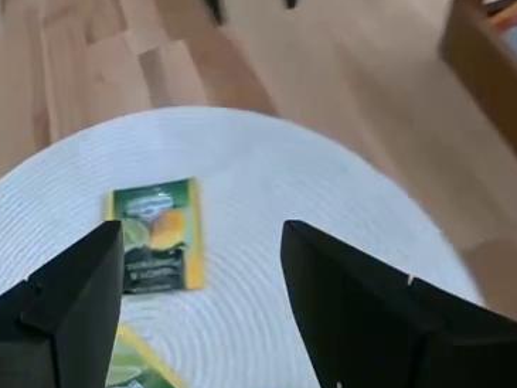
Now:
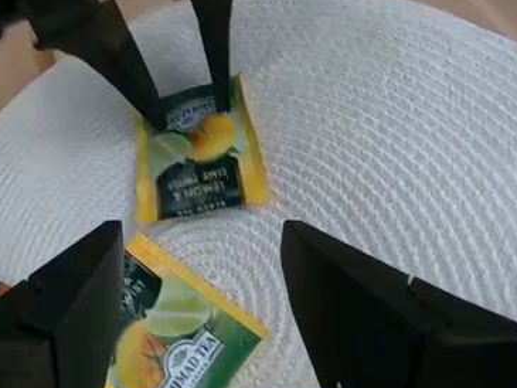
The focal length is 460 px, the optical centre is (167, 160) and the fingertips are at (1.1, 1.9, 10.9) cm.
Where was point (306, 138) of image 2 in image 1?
[238, 237]
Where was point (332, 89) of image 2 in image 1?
[261, 201]
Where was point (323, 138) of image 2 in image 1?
[250, 239]
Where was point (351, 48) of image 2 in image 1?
[280, 170]
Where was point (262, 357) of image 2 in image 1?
out of view
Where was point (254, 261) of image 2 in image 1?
[182, 329]
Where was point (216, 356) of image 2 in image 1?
out of view
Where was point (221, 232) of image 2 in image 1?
[161, 305]
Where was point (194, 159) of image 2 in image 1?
[150, 246]
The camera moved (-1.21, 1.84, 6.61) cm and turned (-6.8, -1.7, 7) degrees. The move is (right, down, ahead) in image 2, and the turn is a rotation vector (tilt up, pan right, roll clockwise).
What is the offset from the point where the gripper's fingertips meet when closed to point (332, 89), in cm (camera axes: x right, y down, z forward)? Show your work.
Same point in image 1: (261, 201)
Lens distortion: small
Without the rotation = (261, 201) rotated by (6.8, 1.7, -7) degrees = (276, 134)
Disparity in x = 276 - 332 = -56 px
Pixels from centre = 276 - 167 = 109 px
Depth = (focal length * move right - pixels from centre * move ahead) / disparity = (460 * (-1.21) - 109 * 6.61) / (-56) = (-556.6 - 720.49) / (-56) = -1277.09 / (-56) = 22.8 cm
Right of the camera = (x - centre x) * depth / focal length = (332 - 167) * 22.8 / 460 = 8.2 cm
Down from the camera = (y - centre y) * depth / focal length = (89 - 160) * 22.8 / 460 = -3.5 cm
From the fingertips = (right, down, depth) - fingertips = (8.2, -3.5, 22.8) - (1.1, 1.9, 10.9) = (7.1, -5.4, 11.9) cm
Between the fingers? no
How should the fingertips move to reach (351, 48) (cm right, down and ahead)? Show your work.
Same point in image 1: (280, 170)
Lens distortion: small
Without the rotation = (280, 170) rotated by (6.8, 1.7, -7) degrees = (292, 100)
Disparity in x = 292 - 351 = -59 px
Pixels from centre = 292 - 167 = 125 px
Depth = (focal length * move right - pixels from centre * move ahead) / disparity = (460 * (-1.21) - 125 * 6.61) / (-59) = (-556.6 - 826.25) / (-59) = -1382.85 / (-59) = 23.4 cm
Right of the camera = (x - centre x) * depth / focal length = (351 - 167) * 23.4 / 460 = 9.4 cm
Down from the camera = (y - centre y) * depth / focal length = (48 - 160) * 23.4 / 460 = -5.7 cm
From the fingertips = (right, down, depth) - fingertips = (9.4, -5.7, 23.4) - (1.1, 1.9, 10.9) = (8.3, -7.6, 12.5) cm
Between the fingers? no
